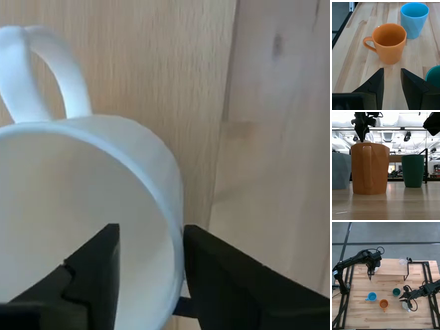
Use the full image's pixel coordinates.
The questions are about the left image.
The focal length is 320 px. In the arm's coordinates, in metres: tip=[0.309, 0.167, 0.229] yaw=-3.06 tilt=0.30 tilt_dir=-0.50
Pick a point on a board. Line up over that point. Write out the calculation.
Board: at (140, 60)
Going straight down, the gripper lands at: (192, 158)
Gap right in the image: about -0.025 m
Gap up in the image: about 0.075 m
Image right, in the arm's axes = (cos(yaw), sin(yaw)) = (cos(-3.06), sin(-3.06)) = (-0.997, -0.082)
Image up, in the arm's axes = (-sin(yaw), cos(yaw)) = (0.082, -0.997)
Move = gap right * image right + gap up * image up = -0.025 * (-0.997, -0.082) + 0.075 * (0.082, -0.997) = (0.031, -0.073) m
Target = tip + move = (0.309, 0.167) + (0.031, -0.073) = (0.340, 0.094) m
Distance to move = sqrt(0.031^2 + (-0.073)^2) = 0.079 m
Already lined up (within 0.02 m)? 0.079 >= 0.02, so no
